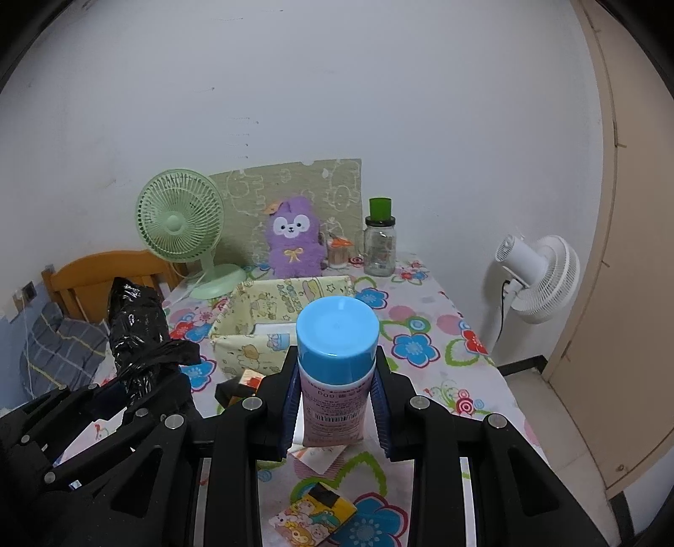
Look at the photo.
A list of the two items meant to run from left to right was accidentally written right to left. Which item heads that mistaken list, the blue cap at 338,329 or the white floor fan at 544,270? Answer: The white floor fan.
If the white floor fan gets picked up only if it is not closer to the camera than the blue cap at 338,329, does the white floor fan get picked up? Answer: Yes.
If the left and right halves of the photo were swapped, would the white floor fan end up in the right half? Answer: No.
If an ultrasonic sensor beside the lens pinged both, which echo would return last: the white floor fan or the blue cap at 338,329? Answer: The white floor fan.
